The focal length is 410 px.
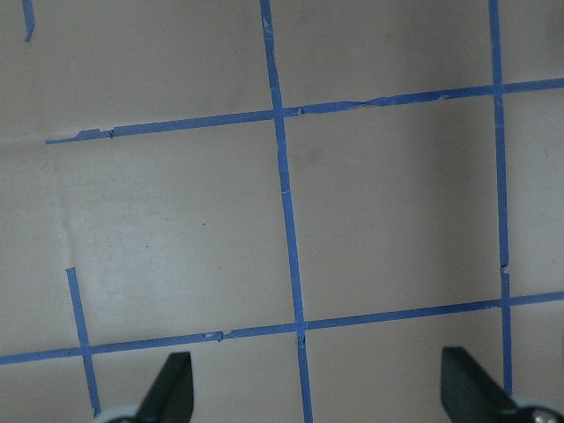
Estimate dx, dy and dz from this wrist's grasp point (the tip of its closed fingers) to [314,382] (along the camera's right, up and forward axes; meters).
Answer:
(0.021, -0.144, 0.319)

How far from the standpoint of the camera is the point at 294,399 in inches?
18.95

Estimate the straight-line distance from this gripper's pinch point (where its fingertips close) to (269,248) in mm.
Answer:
298

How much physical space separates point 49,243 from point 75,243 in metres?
0.03

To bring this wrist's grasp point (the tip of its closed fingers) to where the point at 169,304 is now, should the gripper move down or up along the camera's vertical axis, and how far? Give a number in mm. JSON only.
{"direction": "down", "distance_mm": 48}

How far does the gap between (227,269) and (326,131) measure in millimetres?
187

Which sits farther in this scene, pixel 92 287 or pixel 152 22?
pixel 92 287

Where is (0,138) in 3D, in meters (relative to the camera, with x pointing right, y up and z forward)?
(-0.304, 0.074, 0.429)

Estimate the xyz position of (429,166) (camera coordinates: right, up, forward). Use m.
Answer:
(0.156, 0.046, 0.448)

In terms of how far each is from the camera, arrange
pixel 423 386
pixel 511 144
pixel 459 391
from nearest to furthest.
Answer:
pixel 459 391
pixel 511 144
pixel 423 386

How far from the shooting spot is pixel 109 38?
42.0 cm

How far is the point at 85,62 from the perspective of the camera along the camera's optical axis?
1.386 feet

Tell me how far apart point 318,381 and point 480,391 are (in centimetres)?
39.3

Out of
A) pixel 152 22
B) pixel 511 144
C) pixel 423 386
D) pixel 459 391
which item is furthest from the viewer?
pixel 423 386

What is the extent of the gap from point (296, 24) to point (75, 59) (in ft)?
0.76

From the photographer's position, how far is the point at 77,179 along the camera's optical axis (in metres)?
0.44

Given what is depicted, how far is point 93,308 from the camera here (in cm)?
45.8

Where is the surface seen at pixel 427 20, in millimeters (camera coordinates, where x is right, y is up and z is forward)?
(148, 198, 427)

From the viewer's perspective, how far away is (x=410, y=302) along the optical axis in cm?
46.8

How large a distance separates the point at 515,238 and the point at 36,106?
1.781ft

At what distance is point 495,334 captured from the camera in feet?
1.56

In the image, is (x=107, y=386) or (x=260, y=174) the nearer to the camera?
(x=260, y=174)

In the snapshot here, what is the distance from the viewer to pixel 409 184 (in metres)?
0.45

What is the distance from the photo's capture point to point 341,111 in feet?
1.43

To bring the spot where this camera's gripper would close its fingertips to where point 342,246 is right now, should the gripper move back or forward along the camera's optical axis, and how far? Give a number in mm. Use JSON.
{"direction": "forward", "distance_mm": 297}

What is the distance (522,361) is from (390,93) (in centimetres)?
35.1
